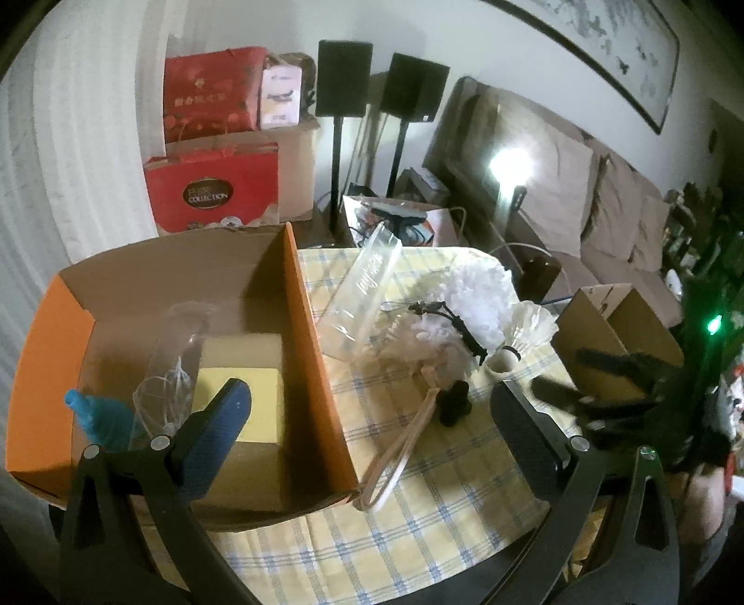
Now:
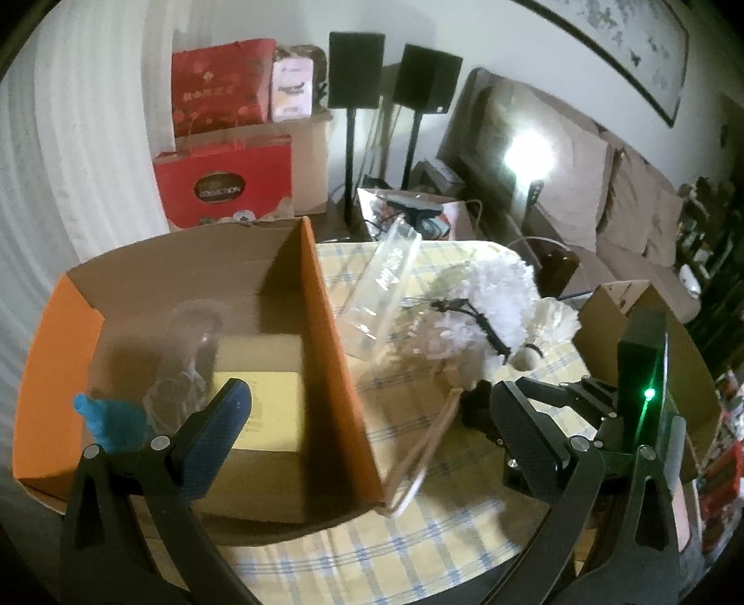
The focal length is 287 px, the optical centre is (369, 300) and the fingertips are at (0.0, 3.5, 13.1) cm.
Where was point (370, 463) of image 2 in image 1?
[346, 457]
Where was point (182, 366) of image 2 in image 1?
[170, 365]
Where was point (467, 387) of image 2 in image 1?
[444, 387]
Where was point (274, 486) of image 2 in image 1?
[254, 476]
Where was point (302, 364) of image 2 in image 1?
[281, 362]
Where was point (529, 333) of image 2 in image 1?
[507, 335]
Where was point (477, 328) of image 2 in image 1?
[453, 329]
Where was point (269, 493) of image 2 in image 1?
[250, 482]
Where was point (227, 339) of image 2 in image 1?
[212, 340]
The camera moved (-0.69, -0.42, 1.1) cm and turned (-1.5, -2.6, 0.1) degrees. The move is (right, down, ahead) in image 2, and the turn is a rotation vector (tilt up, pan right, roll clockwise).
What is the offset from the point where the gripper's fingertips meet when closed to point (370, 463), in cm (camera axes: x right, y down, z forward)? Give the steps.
Same point in image 1: (346, 457)
Lens distortion: too large to triangulate
Depth by eye: about 11.8 cm
Right of the camera: about 0.0 cm
Down from the camera: about 7.6 cm
Offset = (right, down, depth) - fingertips = (0.0, 7.6, 11.8) - (0.0, 3.5, 13.1) = (0.0, 4.1, -1.3) cm
Would closing now pinch that exact spot? no
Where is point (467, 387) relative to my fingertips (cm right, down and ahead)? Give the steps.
Same point in image 1: (444, 387)
Lens distortion: small
With the camera's turn undone = (444, 387) rotated by (1.5, 2.6, -0.1) degrees = (458, 380)
Disparity in x = 458 - 467 = -9 px, too small to triangulate
Depth by eye: about 23.9 cm
Right of the camera: about 8.8 cm
Down from the camera: about 7.8 cm
Offset = (right, down, depth) - fingertips = (8.8, 7.8, 23.9) - (0.0, 3.5, 13.1) = (8.8, 4.3, 10.8) cm
Would closing now pinch that exact spot? no
